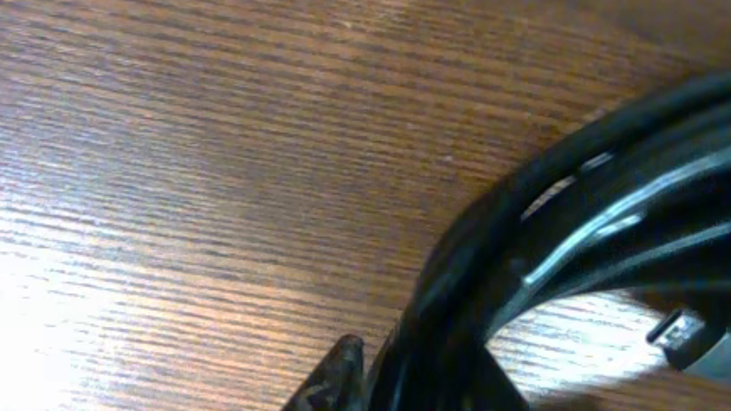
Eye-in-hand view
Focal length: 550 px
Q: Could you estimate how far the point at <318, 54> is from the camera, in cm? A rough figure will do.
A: 11cm
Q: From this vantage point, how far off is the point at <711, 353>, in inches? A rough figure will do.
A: 4in
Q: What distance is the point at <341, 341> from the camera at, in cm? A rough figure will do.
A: 9cm
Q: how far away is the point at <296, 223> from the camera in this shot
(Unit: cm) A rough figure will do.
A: 12cm
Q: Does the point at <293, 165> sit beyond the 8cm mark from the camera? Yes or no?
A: yes
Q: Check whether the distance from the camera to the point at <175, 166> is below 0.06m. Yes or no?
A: no
